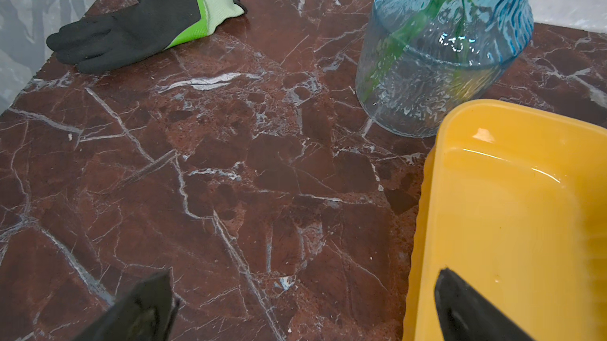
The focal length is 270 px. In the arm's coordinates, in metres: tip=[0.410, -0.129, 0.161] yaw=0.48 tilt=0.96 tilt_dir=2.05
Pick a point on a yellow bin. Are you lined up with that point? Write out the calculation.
Yellow bin: pixel (549, 208)
Spot straight below the gripper: (301, 286)
Offset right in the image ≈ 0.233 m
Offset up in the image ≈ 0.060 m
Image right, in the arm's axes = (cos(yaw), sin(yaw)) = (cos(0.48), sin(0.48)) = (0.887, 0.462)
Image up, in the arm's axes = (-sin(yaw), cos(yaw)) = (-0.462, 0.887)
Move = offset right × image right + offset up × image up = 0.233 × (0.887, 0.462) + 0.060 × (-0.462, 0.887) = (0.179, 0.161) m
Goal = tip + move = (0.410, -0.129) + (0.179, 0.161) = (0.589, 0.032) m
Distance to move = √(0.179² + 0.161²) = 0.241 m
Lined up (within 0.02 m)? 0.241 ≥ 0.02, so no
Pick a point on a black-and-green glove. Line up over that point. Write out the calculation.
Black-and-green glove: pixel (175, 16)
Spot straight below the gripper: (301, 286)
Offset right in the image ≈ -0.171 m
Offset up in the image ≈ 0.300 m
Image right, in the arm's axes = (cos(yaw), sin(yaw)) = (cos(0.48), sin(0.48)) = (0.887, 0.462)
Image up, in the arm's axes = (-sin(yaw), cos(yaw)) = (-0.462, 0.887)
Move = offset right × image right + offset up × image up = -0.171 × (0.887, 0.462) + 0.300 × (-0.462, 0.887) = (-0.290, 0.187) m
Goal = tip + move = (0.410, -0.129) + (-0.290, 0.187) = (0.120, 0.058) m
Distance to move = √((-0.290)² + 0.187²) = 0.345 m
Lined up before moving (within 0.02 m)? 0.345 ≥ 0.02, so no
